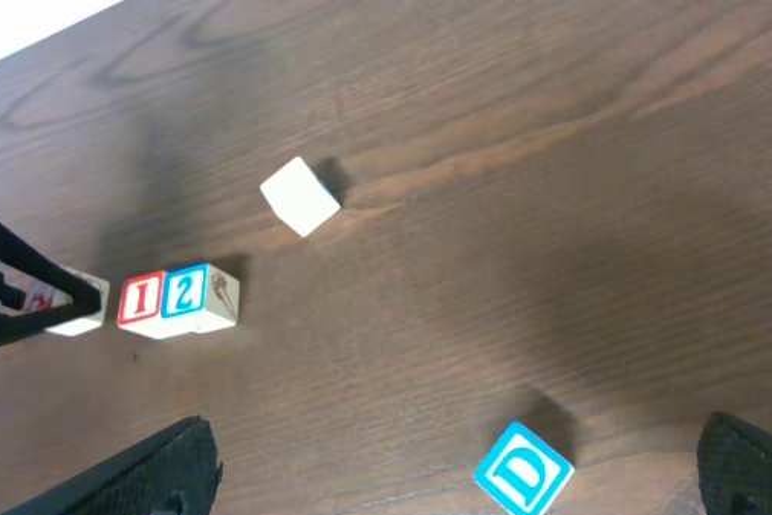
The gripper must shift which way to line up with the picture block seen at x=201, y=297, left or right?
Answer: left
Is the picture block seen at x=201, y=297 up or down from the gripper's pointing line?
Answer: down
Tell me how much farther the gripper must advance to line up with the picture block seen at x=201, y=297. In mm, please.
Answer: 173
